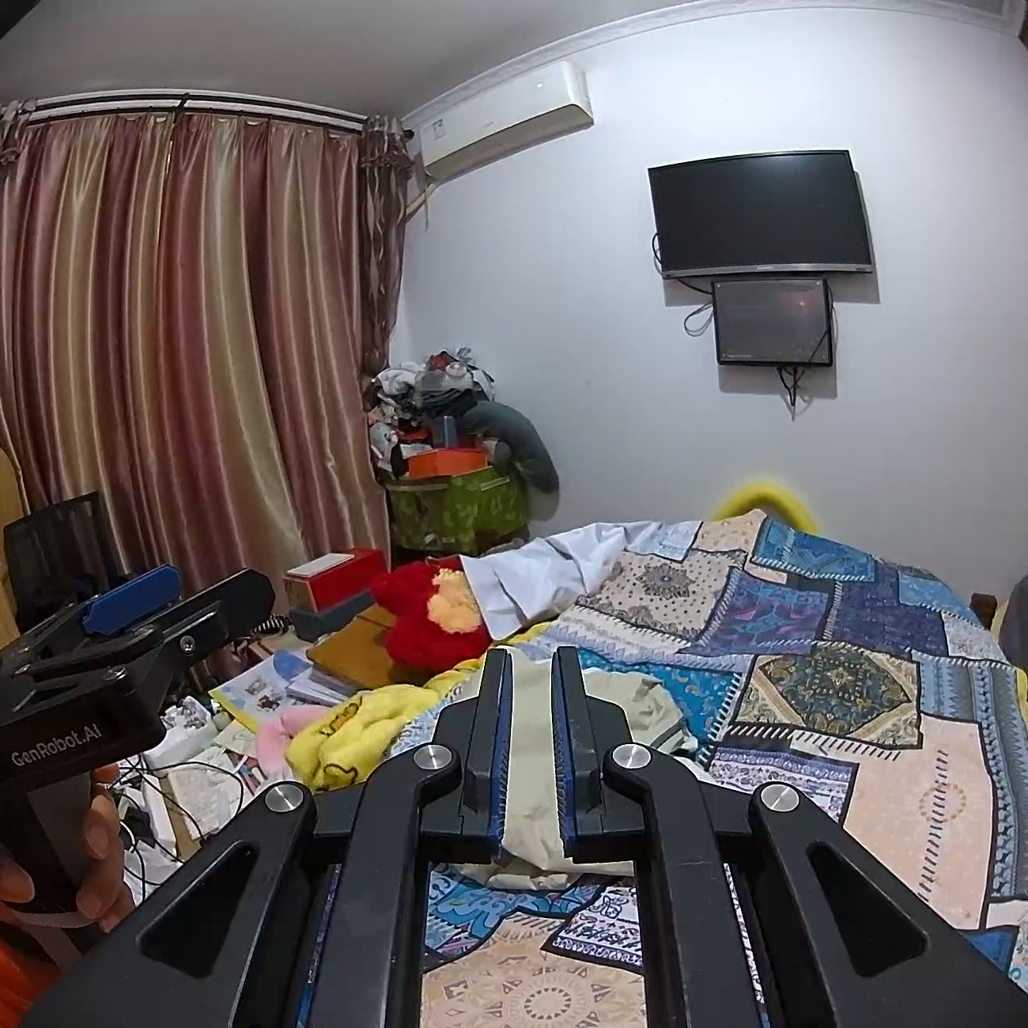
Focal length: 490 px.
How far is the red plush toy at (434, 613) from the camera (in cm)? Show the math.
Actual size ≈ 17.1 cm
Edge pixels: (387, 632), (475, 598)
Size in pixels = √((475 - 387)² + (632 - 598)²) = 94 px
Distance from the camera = focal length · actual size / size in pixels = 490 · 17.1 / 94 = 89.1 cm
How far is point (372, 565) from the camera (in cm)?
137.3
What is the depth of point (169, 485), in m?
1.419
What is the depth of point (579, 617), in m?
0.834
